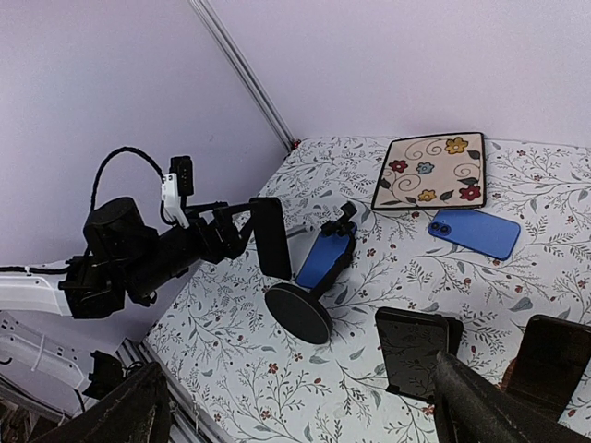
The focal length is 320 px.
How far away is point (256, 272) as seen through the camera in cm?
62.4

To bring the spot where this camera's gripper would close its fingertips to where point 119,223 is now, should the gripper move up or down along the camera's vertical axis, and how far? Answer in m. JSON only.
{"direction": "up", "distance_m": 0.048}

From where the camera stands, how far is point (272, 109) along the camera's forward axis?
881mm

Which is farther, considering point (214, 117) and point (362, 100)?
point (214, 117)

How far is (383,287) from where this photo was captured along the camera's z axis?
464 mm

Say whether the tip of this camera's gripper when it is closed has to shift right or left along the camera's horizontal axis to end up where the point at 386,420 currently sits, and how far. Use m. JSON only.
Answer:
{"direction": "right", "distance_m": 0.110}

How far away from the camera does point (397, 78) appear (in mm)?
587

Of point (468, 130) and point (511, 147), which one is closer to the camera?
point (511, 147)

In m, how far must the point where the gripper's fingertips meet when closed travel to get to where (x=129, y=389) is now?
0.053

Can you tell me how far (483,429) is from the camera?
0.062 m

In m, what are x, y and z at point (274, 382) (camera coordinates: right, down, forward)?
(-0.034, 0.249, 0.437)

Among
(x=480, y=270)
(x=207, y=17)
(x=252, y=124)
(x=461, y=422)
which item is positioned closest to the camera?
(x=461, y=422)

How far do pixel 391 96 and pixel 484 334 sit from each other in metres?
0.511

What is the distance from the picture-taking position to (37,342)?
353mm

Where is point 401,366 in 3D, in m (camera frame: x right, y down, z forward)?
(0.112, 0.158, 0.300)

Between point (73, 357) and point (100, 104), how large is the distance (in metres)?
0.516

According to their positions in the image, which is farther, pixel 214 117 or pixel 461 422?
pixel 214 117

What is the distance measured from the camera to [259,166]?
35.87 inches

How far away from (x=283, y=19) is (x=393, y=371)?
70.4cm

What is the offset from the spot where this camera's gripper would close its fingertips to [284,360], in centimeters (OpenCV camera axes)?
(-2.0, 16.6, 36.3)

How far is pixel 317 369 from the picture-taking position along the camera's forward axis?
421 millimetres

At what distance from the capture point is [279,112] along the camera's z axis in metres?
0.890

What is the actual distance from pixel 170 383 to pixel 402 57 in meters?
0.783

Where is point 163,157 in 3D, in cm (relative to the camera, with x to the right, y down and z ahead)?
(-32.0, -15.1, 70.4)

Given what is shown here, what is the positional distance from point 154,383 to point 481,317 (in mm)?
402

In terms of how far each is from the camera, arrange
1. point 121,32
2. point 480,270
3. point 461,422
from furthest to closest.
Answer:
point 121,32 > point 480,270 > point 461,422

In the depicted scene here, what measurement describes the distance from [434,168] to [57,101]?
78.8cm
